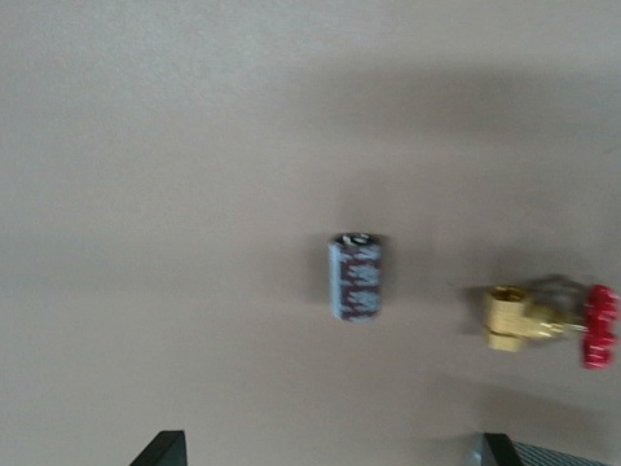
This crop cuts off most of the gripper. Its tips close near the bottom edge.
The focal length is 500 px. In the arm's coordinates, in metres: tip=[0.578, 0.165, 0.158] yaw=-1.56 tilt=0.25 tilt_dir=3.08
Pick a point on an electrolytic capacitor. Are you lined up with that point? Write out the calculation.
Electrolytic capacitor: at (353, 251)
Spot straight below the gripper: (350, 298)
Gap right in the picture ≈ 0.002 m
Gap up in the picture ≈ 0.028 m
Picture right, in the arm's axes = (cos(yaw), sin(yaw)) = (cos(-1.56), sin(-1.56)) = (0.011, -1.000)
Picture up, in the arm's axes = (-sin(yaw), cos(yaw)) = (1.000, 0.011)
Move = gap right * picture right + gap up * picture up = 0.002 * (0.011, -1.000) + 0.028 * (1.000, 0.011) = (0.028, -0.002) m
Goal = tip + move = (0.578, 0.165) + (0.028, -0.002) = (0.606, 0.163) m
Distance to move = sqrt(0.028^2 + (-0.002)^2) = 0.028 m
Lined up (within 0.02 m)? 0.028 >= 0.02, so no
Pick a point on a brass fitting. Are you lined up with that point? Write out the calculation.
Brass fitting: at (514, 320)
Spot straight below the gripper: (350, 298)
Gap right in the picture ≈ 0.098 m
Gap up in the picture ≈ -0.017 m
Picture right, in the arm's axes = (cos(yaw), sin(yaw)) = (cos(-1.56), sin(-1.56)) = (0.011, -1.000)
Picture up, in the arm's axes = (-sin(yaw), cos(yaw)) = (1.000, 0.011)
Move = gap right * picture right + gap up * picture up = 0.098 * (0.011, -1.000) + (-0.017) * (1.000, 0.011) = (-0.016, -0.098) m
Goal = tip + move = (0.578, 0.165) + (-0.016, -0.098) = (0.562, 0.067) m
Distance to move = sqrt((-0.016)^2 + (-0.098)^2) = 0.099 m
Lined up (within 0.02 m)? 0.099 >= 0.02, so no
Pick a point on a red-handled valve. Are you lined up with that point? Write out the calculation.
Red-handled valve: at (603, 303)
Spot straight below the gripper: (350, 298)
Gap right in the picture ≈ 0.144 m
Gap up in the picture ≈ -0.002 m
Picture right, in the arm's axes = (cos(yaw), sin(yaw)) = (cos(-1.56), sin(-1.56)) = (0.011, -1.000)
Picture up, in the arm's axes = (-sin(yaw), cos(yaw)) = (1.000, 0.011)
Move = gap right * picture right + gap up * picture up = 0.144 * (0.011, -1.000) + (-0.002) * (1.000, 0.011) = (0.000, -0.144) m
Goal = tip + move = (0.578, 0.165) + (0.000, -0.144) = (0.578, 0.021) m
Distance to move = sqrt(0.000^2 + (-0.144)^2) = 0.144 m
Lined up (within 0.02 m)? 0.144 >= 0.02, so no
